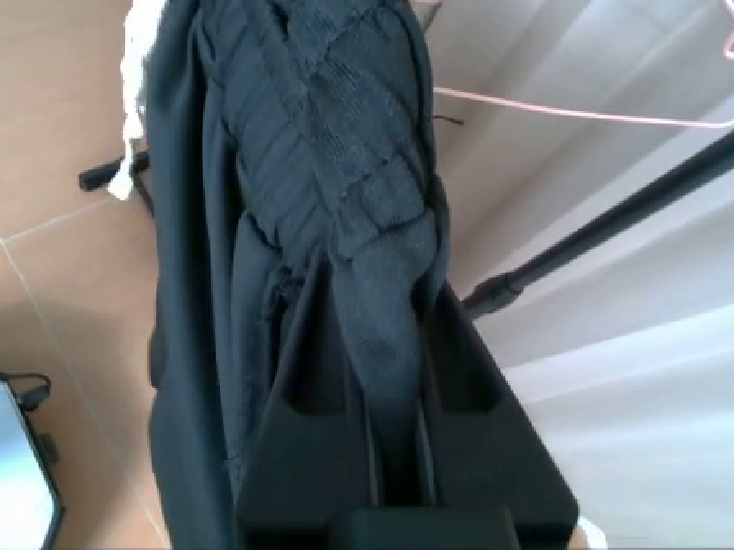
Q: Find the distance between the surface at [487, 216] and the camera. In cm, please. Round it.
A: Roughly 120 centimetres from the viewpoint.
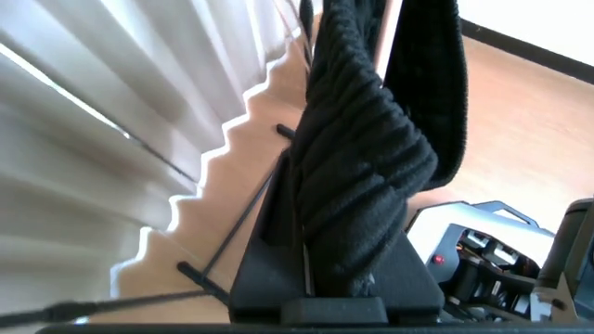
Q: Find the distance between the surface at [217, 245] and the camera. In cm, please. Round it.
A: Roughly 137 centimetres from the viewpoint.
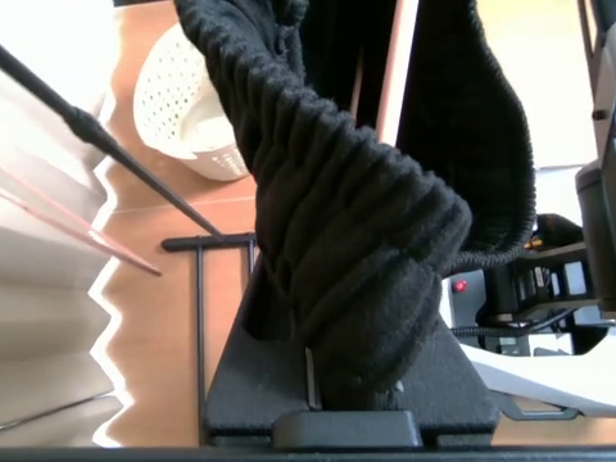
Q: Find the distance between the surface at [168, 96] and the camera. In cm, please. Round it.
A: Roughly 134 centimetres from the viewpoint.
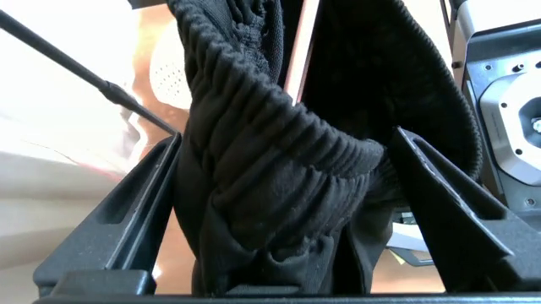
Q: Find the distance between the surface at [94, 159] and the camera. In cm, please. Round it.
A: Roughly 117 centimetres from the viewpoint.
